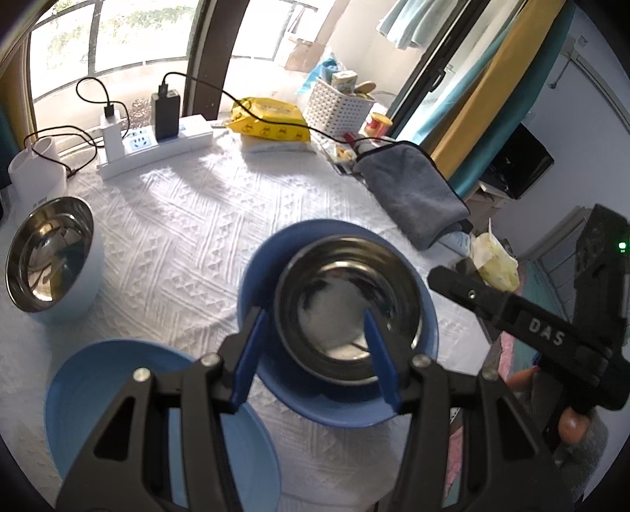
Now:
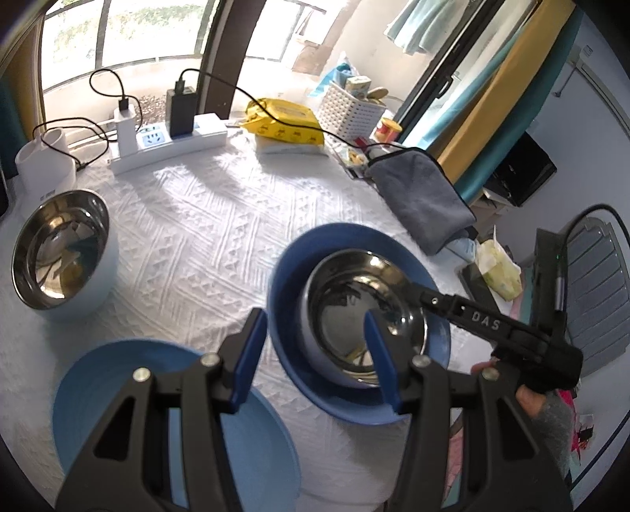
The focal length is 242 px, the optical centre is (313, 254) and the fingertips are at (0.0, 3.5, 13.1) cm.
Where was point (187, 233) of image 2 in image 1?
[172, 235]
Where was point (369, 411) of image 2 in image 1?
[358, 411]
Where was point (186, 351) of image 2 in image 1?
[169, 351]
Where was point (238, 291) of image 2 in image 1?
[221, 291]
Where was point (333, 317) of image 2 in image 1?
[317, 312]
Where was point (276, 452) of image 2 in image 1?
[258, 454]
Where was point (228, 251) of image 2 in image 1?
[212, 251]
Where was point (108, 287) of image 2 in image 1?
[96, 290]
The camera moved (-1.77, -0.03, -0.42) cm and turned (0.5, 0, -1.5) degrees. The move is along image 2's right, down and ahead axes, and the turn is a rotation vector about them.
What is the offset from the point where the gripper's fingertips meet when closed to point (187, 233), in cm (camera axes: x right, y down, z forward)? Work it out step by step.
Match in image 1: (172, 235)
Lens distortion: too large to triangulate
Depth by eye ≈ 23.9 cm
Right of the camera ≈ -13.9 cm
Down from the camera ≈ -2.2 cm
Offset = (right, down, depth) - fingertips = (-13.9, -2.2, 23.9) - (0.0, 3.5, 13.1) = (-13.9, -5.7, 10.8) cm
Between the fingers? no
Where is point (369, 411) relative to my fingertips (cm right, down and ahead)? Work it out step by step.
Match in image 1: (358, 411)
Lens distortion: too large to triangulate
Depth by eye ≈ 14.3 cm
Right of the camera ≈ 4.0 cm
Down from the camera ≈ 11.3 cm
Offset = (right, down, depth) - fingertips = (4.0, 11.3, 14.3) - (0.0, 3.5, 13.1) = (4.0, 7.8, 1.2) cm
Between the fingers? no
